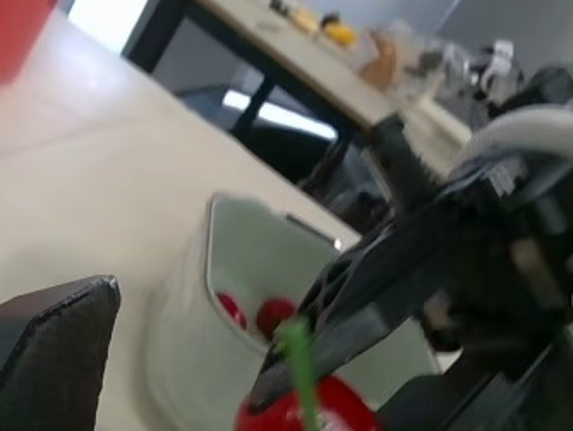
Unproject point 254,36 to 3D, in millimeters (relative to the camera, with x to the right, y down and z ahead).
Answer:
(-62, -347, 1336)

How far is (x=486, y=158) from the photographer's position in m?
0.187

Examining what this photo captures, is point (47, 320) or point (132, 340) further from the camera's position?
point (132, 340)

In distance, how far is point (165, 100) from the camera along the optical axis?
715 millimetres

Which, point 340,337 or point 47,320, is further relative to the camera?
point 340,337

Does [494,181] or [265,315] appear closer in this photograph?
[494,181]

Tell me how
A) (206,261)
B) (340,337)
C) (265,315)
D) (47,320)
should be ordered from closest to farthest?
(47,320) < (340,337) < (206,261) < (265,315)

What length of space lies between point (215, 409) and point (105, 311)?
21.7cm

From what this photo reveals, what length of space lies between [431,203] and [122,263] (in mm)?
281

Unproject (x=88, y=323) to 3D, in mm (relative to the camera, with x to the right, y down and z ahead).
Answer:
(-26, 14, 86)

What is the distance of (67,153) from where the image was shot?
0.491 metres

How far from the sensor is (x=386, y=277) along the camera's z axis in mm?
145

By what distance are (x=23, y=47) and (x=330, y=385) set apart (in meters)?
0.459

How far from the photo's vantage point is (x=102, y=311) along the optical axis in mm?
91

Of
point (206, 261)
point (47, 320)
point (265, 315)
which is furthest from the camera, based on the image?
point (265, 315)

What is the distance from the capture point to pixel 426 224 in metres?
0.161

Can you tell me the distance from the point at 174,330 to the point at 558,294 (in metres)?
0.185

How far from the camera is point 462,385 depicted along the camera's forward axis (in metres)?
0.169

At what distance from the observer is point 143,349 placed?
13.78 inches

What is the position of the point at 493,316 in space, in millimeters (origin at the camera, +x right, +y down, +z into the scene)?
(56, 27, 181)

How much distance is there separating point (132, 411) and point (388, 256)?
206 mm

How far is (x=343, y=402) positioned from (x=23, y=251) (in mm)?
282

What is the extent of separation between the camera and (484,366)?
0.173 meters
